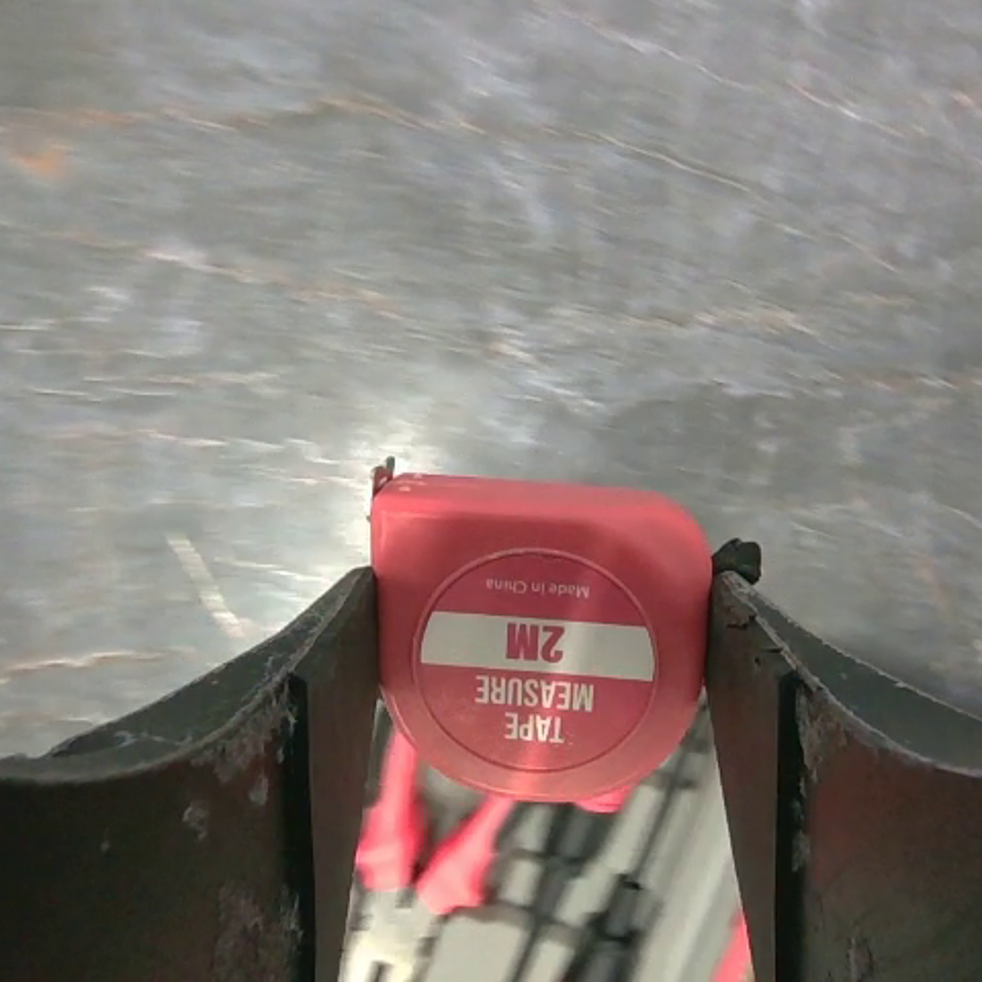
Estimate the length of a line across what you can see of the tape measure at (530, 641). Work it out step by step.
Real size ≈ 5.6 cm
Edges: (514, 795), (548, 484)
Apparent size = √((548 - 514)² + (795 - 484)²) = 313 px
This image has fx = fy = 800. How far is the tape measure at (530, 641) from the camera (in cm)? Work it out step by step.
Distance = focal length · real size / apparent size = 800 · 5.6 / 313 = 14.3 cm
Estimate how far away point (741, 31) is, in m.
0.25
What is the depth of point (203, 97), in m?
0.26
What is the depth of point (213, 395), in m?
0.27
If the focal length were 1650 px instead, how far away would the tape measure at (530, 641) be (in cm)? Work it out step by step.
Distance = focal length · real size / apparent size = 1650 · 5.6 / 313 = 29.5 cm
